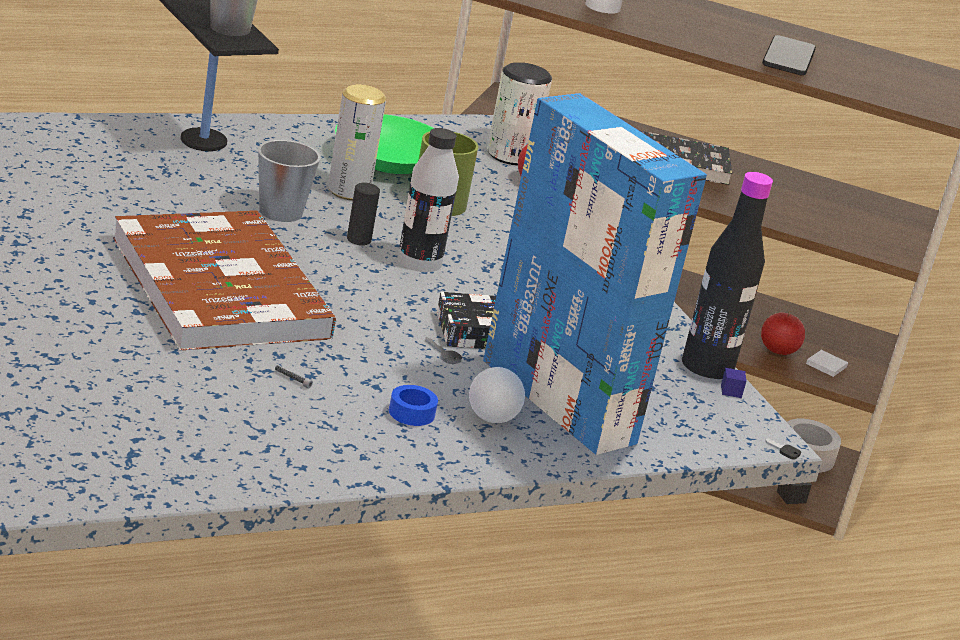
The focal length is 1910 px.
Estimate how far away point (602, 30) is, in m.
3.117
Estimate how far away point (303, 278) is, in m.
2.071
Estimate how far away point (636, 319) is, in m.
1.844
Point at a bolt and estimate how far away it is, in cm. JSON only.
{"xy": [294, 376], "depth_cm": 193.0}
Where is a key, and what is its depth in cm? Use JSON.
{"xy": [785, 449], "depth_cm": 198.3}
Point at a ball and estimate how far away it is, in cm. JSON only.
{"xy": [497, 395], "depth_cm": 189.7}
